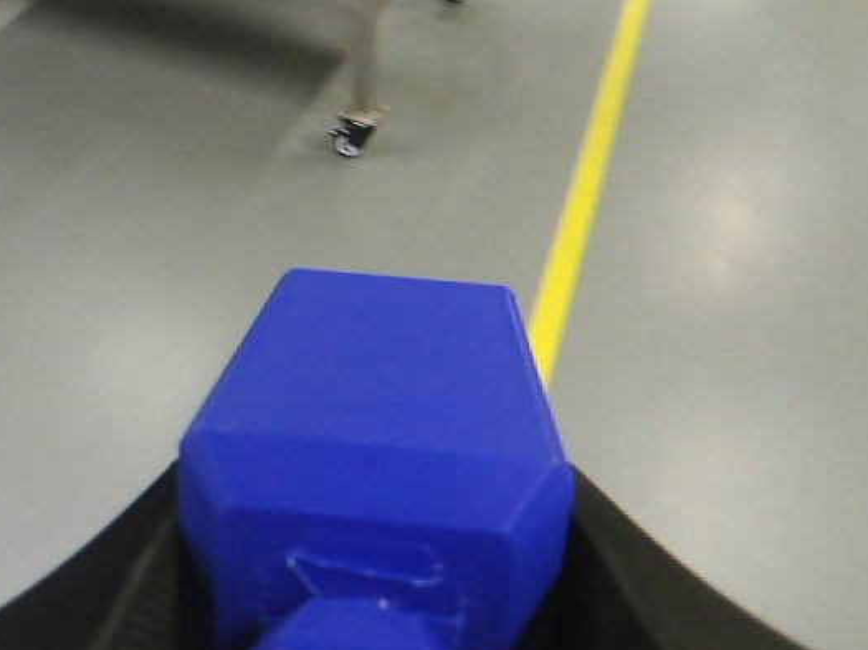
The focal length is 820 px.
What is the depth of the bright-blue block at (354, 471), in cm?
10.4
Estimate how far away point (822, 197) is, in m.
1.789
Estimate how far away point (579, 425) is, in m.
1.366
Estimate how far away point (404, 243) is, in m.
1.628
